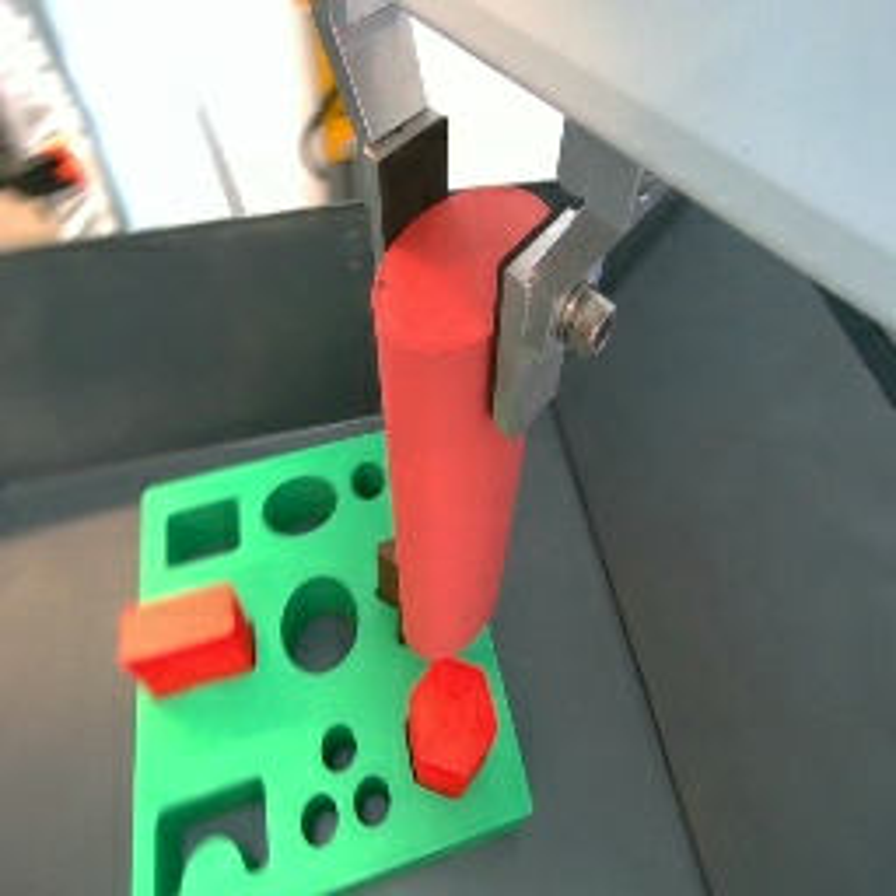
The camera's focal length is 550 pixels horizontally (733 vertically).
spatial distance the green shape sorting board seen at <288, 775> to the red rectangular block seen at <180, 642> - 3.5 in.
